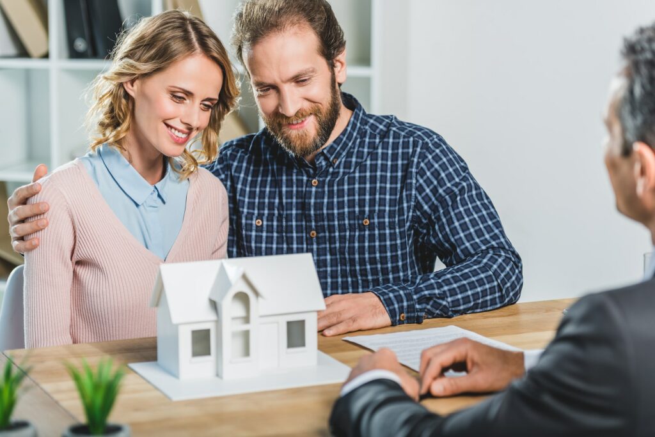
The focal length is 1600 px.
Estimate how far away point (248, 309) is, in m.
2.239
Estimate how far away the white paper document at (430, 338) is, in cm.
239.0
